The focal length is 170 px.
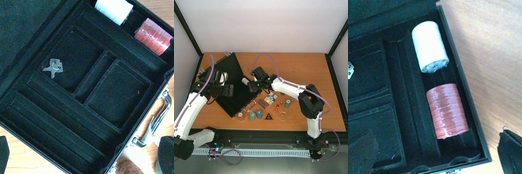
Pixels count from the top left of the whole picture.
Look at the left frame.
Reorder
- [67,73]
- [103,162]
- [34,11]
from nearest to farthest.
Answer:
[34,11], [103,162], [67,73]

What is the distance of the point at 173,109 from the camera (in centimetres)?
30.8

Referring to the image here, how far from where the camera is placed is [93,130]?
0.883 ft

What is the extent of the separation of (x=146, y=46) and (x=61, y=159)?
0.23m

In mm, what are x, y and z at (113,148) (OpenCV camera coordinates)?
(42, 97, 259)

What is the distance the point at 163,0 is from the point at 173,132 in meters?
0.26

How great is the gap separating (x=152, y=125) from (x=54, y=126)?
173 mm

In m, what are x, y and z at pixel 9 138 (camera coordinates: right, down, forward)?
(-0.131, 0.087, 0.272)

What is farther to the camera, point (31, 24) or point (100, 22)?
point (100, 22)

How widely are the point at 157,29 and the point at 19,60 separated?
0.23 metres

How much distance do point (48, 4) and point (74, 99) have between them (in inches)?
6.01

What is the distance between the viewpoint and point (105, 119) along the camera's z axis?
0.27 meters

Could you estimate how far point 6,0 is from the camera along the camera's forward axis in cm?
19.1

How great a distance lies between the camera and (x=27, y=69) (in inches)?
9.99

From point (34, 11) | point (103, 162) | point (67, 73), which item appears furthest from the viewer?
point (67, 73)

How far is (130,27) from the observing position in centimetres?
29.8

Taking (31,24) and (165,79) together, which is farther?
(165,79)

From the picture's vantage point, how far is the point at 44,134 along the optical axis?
258mm

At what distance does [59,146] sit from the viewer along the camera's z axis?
258mm

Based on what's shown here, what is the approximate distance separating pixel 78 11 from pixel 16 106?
189mm

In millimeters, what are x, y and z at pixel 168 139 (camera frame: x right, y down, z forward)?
(43, 28, 87)

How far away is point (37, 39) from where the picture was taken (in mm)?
253

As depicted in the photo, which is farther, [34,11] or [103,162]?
[103,162]
